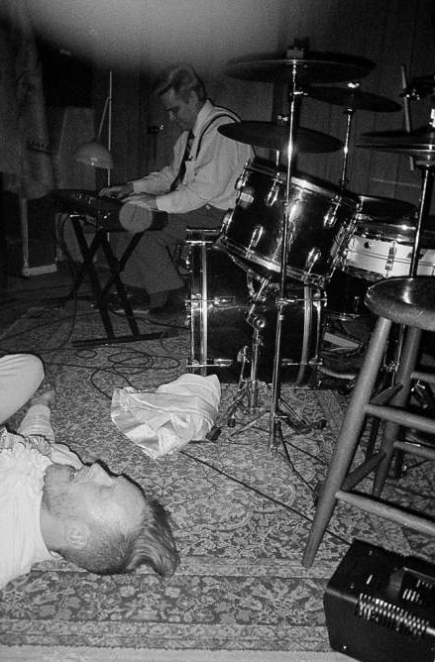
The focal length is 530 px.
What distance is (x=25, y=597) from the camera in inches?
54.2

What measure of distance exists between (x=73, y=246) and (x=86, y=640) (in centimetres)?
398

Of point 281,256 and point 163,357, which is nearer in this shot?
point 281,256

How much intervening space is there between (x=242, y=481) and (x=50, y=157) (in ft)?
10.5

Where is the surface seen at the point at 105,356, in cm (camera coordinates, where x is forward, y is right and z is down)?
(300, -63, 14)

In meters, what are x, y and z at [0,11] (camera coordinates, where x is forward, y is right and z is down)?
(3.79, -1.52, -2.24)

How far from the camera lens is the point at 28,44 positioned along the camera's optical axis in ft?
12.7

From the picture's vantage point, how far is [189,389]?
2.35 meters

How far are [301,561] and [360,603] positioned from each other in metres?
0.46

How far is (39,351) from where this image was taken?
9.81 ft

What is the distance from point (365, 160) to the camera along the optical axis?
12.7 feet

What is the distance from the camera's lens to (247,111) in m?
4.48

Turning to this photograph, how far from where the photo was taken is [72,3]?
15.6ft

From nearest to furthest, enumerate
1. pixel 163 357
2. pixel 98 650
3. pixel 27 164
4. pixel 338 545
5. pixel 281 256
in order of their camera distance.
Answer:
pixel 98 650
pixel 338 545
pixel 281 256
pixel 163 357
pixel 27 164

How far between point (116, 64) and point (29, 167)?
1.72 meters

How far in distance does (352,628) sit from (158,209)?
8.14ft

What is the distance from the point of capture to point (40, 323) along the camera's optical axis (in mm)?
3422

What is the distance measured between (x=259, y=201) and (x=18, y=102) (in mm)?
2624

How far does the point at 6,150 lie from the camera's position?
13.0 ft

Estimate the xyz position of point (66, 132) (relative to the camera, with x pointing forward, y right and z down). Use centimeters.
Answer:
(480, -135, -177)

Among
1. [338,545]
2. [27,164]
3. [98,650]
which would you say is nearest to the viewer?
[98,650]

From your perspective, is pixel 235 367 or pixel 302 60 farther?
pixel 235 367

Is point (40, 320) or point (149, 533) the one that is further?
point (40, 320)
